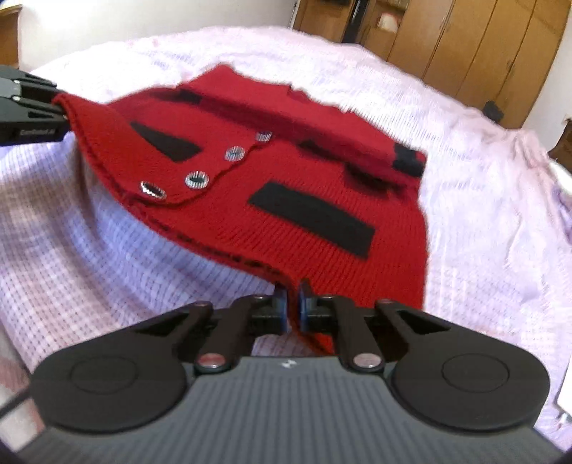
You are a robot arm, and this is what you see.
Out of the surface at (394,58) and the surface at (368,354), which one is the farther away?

surface at (394,58)

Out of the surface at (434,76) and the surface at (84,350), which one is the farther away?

surface at (434,76)

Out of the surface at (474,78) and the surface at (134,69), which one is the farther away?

surface at (474,78)

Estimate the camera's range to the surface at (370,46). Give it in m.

2.38

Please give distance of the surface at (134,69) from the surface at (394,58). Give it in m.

2.70

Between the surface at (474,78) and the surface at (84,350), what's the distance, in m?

3.10

